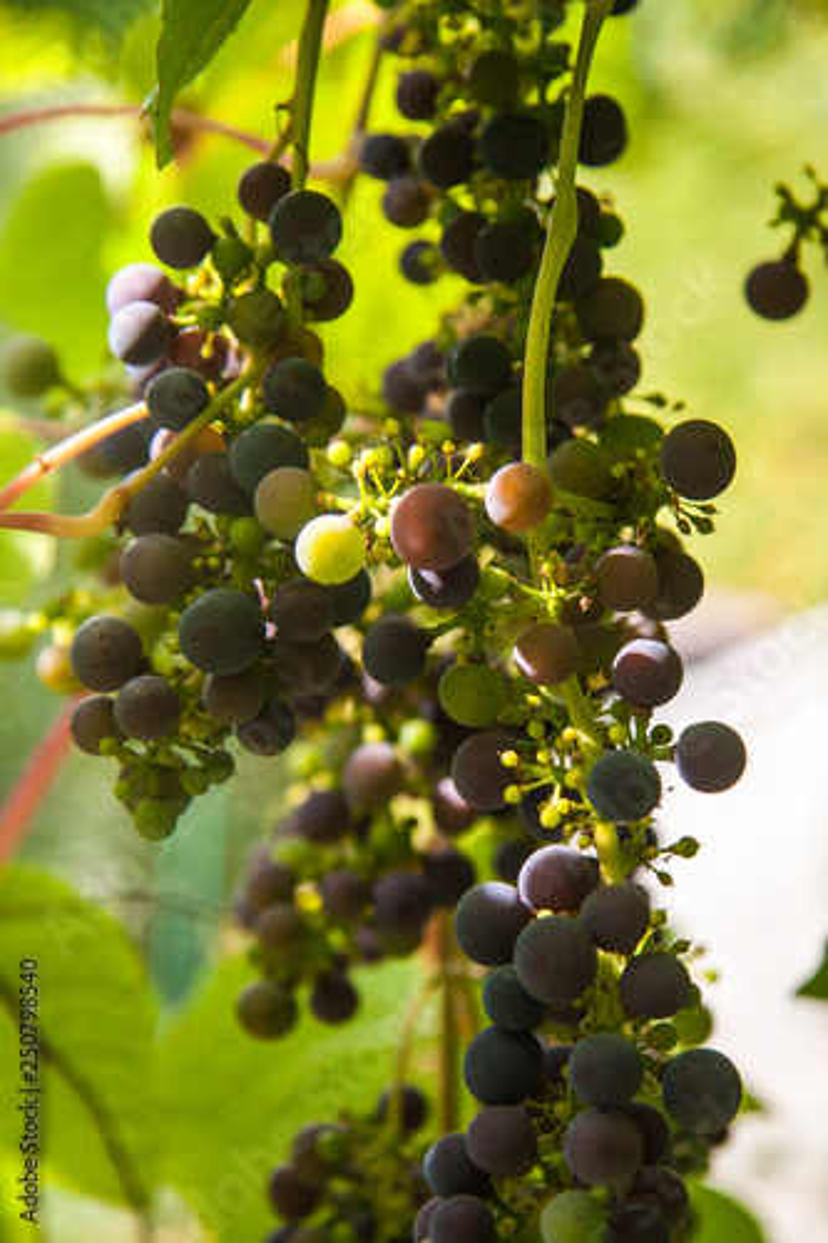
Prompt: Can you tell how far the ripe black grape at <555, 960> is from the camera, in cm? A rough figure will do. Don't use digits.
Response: thirty-one centimetres

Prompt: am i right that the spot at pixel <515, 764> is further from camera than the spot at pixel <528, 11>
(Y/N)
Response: N

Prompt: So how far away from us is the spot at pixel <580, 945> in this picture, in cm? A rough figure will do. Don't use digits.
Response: thirty-one centimetres

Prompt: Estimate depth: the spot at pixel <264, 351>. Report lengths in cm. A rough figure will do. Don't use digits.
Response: thirty-five centimetres

